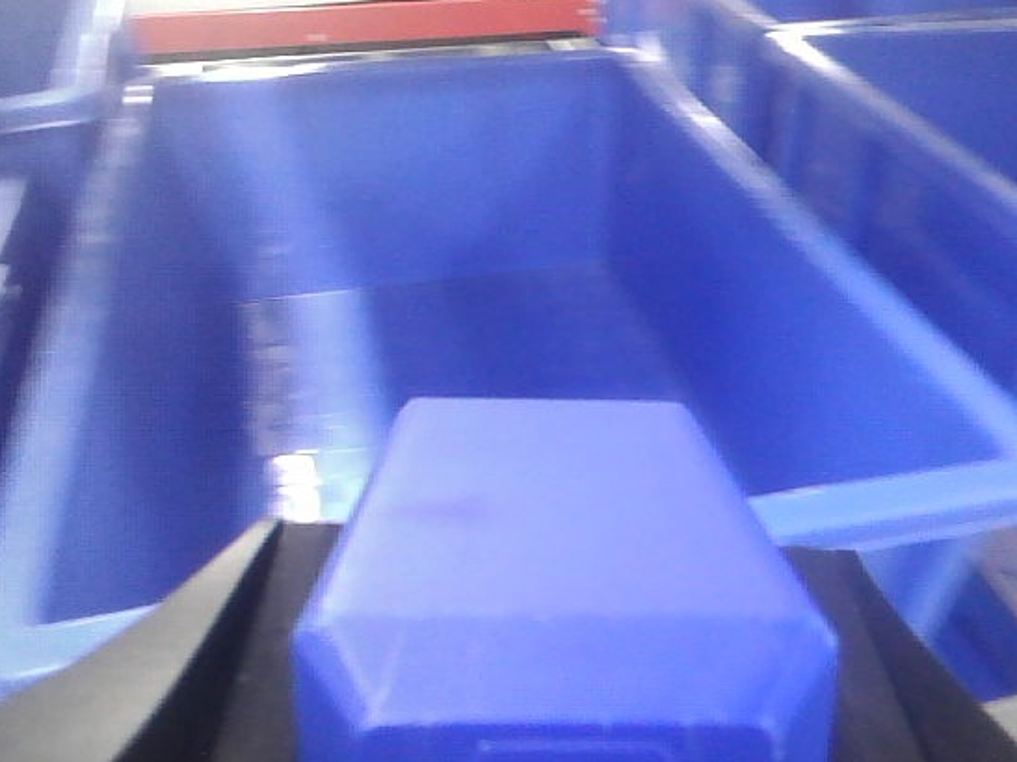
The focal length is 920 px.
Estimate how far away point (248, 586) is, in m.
0.099
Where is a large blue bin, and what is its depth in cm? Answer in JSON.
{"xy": [322, 246], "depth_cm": 68.6}
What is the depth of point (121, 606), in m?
0.342
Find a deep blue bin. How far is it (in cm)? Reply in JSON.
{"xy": [562, 642], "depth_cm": 7.3}
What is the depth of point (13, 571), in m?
0.276
